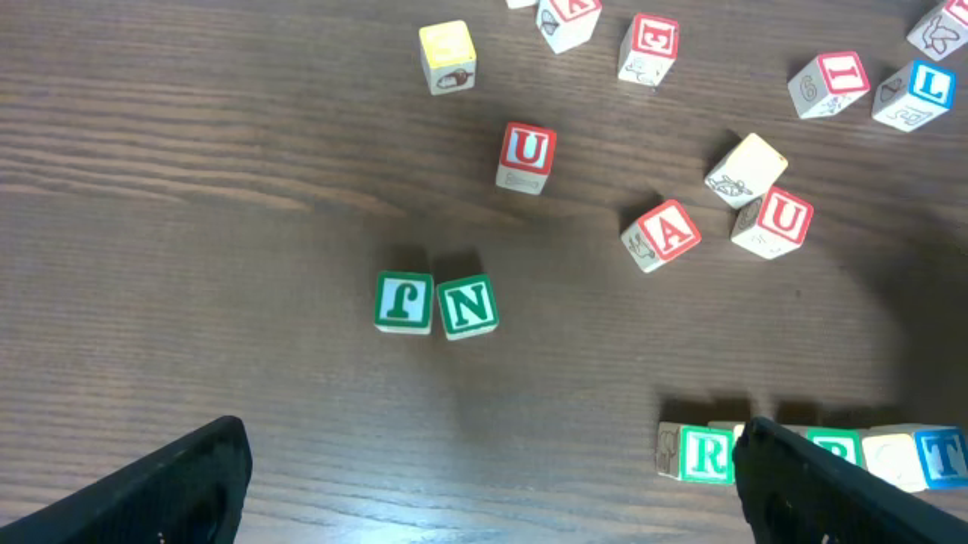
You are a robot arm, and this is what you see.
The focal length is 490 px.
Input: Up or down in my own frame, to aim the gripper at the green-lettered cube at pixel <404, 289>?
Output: Down
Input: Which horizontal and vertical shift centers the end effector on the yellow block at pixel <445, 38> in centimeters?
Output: 2.6 cm to the left, 6.9 cm up
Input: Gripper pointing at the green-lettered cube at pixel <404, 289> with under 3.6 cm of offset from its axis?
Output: No
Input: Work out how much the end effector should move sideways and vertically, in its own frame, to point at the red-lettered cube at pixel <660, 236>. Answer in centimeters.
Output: 10.1 cm to the right, 3.5 cm down
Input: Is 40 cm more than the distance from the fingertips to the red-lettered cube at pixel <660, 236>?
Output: Yes
